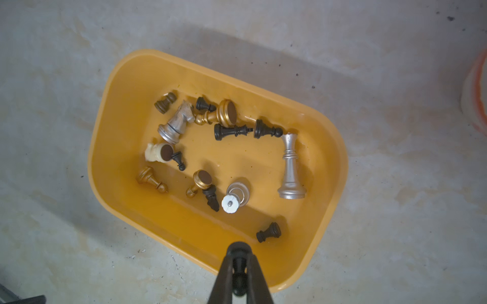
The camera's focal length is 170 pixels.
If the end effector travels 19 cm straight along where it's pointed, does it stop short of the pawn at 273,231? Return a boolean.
False
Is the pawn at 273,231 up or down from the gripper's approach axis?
Down
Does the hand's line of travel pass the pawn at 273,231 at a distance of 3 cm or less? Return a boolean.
False
